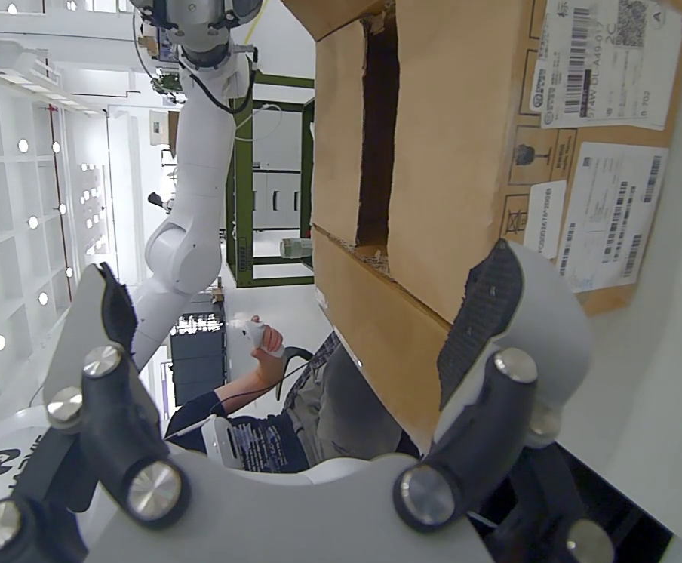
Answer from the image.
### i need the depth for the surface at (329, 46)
0.38 metres

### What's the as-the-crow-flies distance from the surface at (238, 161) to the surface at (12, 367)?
6.58 metres

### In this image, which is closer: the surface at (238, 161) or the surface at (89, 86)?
the surface at (238, 161)

